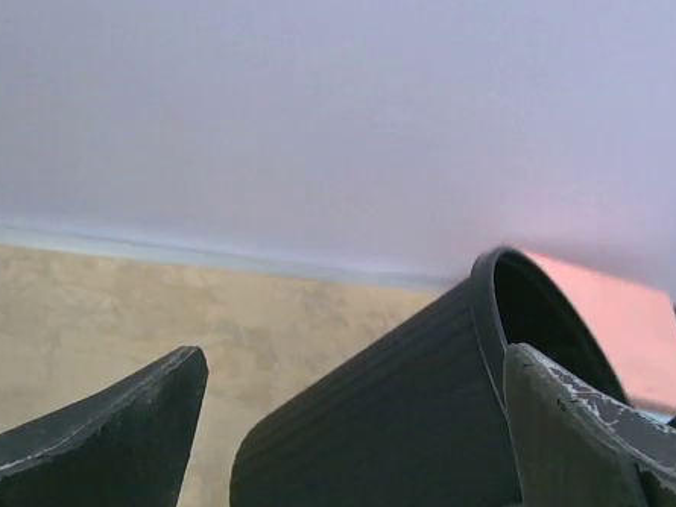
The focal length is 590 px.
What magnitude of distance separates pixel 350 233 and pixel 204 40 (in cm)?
30.0

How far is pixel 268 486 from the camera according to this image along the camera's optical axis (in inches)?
18.82

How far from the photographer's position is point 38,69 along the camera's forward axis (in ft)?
1.75

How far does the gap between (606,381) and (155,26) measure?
1.536 ft

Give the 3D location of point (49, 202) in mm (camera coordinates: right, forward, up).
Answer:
(-310, 660, 55)

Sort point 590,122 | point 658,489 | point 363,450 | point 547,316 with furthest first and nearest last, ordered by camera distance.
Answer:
point 590,122 > point 547,316 > point 363,450 > point 658,489

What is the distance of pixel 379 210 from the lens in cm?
71.1

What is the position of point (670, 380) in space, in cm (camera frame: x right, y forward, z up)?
(42.8, 72.2, -16.3)

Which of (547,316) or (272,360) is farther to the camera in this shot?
(272,360)

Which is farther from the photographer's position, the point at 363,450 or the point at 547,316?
the point at 547,316

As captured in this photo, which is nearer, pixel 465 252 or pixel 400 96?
pixel 400 96

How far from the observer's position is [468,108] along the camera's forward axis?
60.2cm

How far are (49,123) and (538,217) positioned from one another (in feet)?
1.85

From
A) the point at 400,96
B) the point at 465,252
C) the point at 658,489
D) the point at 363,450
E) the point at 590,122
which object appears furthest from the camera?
the point at 465,252

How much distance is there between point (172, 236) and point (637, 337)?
0.61 m

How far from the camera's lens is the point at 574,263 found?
83.5 cm

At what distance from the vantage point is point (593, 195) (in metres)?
0.72

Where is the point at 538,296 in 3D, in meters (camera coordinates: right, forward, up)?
(0.159, 0.457, -0.034)

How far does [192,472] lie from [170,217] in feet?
0.93

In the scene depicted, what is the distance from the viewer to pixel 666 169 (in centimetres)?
69.6

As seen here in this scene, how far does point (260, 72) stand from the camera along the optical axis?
0.55 meters

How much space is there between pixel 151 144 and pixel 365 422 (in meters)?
0.36

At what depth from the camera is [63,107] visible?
22.29 inches
